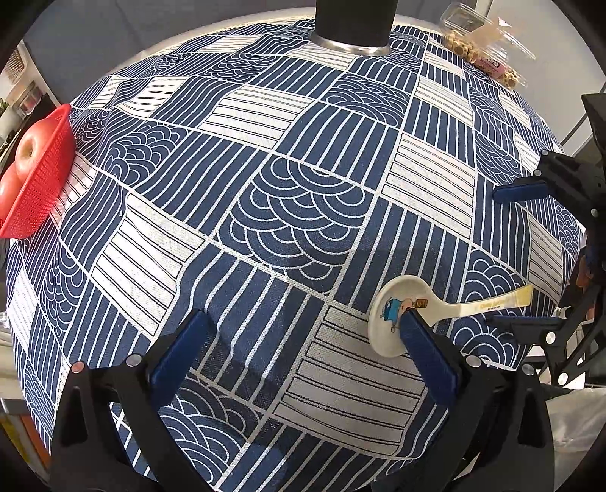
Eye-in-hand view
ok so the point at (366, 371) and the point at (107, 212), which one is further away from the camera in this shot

The farther one is the point at (107, 212).

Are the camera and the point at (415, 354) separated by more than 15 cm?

No

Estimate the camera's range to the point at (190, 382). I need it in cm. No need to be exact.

Close to 10 cm.

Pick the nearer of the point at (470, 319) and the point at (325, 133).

That's the point at (470, 319).

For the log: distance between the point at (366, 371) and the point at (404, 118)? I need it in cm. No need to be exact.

I'd say 20 cm.

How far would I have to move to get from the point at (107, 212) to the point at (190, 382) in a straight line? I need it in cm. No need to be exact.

Roughly 14 cm in a straight line.

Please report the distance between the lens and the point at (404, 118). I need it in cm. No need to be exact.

I'd estimate 17 cm.

